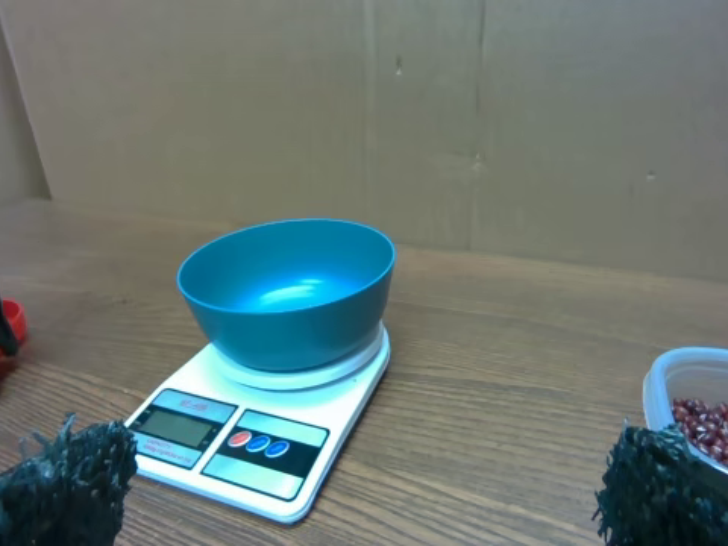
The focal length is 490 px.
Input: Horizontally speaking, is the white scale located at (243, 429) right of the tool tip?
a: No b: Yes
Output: a
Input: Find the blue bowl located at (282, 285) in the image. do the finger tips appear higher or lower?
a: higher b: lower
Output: b
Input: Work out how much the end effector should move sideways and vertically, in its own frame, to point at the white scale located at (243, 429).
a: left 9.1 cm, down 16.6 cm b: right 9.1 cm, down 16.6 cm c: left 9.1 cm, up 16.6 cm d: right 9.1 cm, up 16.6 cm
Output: a
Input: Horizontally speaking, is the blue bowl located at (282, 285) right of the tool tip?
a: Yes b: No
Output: b
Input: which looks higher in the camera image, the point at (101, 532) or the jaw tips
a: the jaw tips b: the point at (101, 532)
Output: a
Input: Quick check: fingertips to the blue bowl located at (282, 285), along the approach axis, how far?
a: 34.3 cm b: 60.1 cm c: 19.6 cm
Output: a
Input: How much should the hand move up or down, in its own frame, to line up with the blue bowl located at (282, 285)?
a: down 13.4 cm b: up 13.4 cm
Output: a
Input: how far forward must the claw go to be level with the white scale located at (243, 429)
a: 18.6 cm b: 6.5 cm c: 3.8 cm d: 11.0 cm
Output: a
